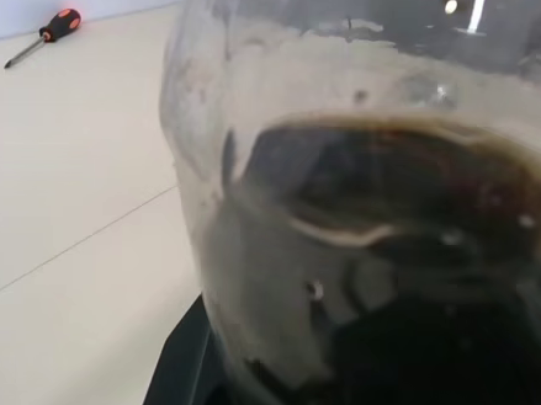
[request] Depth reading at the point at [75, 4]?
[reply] 669 mm, roughly.
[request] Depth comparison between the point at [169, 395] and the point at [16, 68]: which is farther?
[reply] That would be the point at [16, 68].
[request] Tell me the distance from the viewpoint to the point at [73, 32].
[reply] Approximately 645 mm.
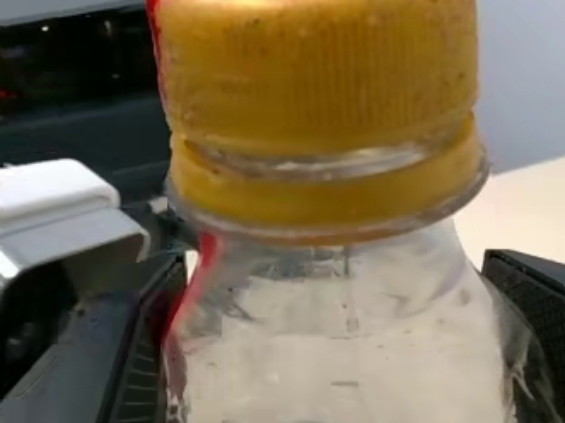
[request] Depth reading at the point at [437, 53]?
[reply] 62 mm, roughly.
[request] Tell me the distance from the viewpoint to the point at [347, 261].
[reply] Approximately 69 mm.
